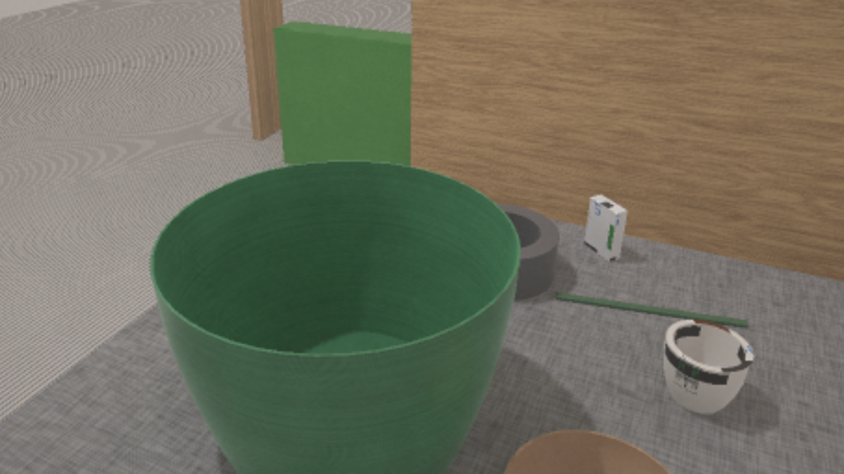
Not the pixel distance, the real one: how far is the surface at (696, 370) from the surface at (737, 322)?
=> about 0.151 m
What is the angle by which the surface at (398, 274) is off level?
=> about 77 deg
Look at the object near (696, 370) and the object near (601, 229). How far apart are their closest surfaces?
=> about 0.164 m
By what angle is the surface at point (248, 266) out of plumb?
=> about 10 deg
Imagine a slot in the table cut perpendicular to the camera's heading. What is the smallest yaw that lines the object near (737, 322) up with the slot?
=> about 12 deg
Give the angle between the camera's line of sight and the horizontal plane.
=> about 31 deg
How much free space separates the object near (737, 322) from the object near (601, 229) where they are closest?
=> about 0.075 m
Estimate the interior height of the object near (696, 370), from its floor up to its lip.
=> about 0.044 m
